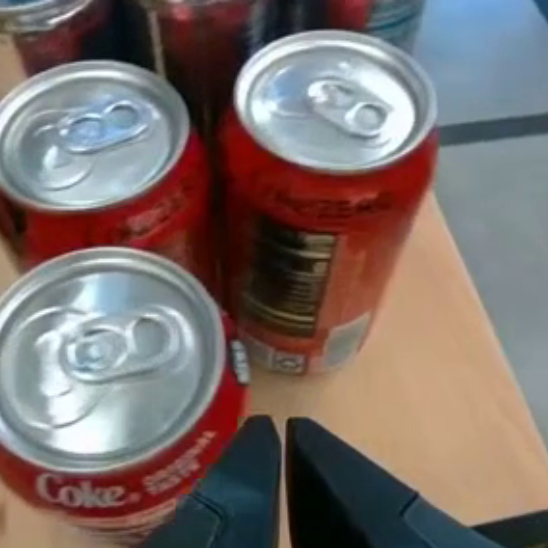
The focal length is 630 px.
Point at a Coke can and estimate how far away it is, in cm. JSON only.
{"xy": [328, 145], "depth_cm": 16.4}
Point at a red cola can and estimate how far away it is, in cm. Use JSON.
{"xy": [93, 147], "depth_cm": 16.3}
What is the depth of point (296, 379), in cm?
26.3
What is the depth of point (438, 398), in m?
0.260
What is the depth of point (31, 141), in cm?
16.5
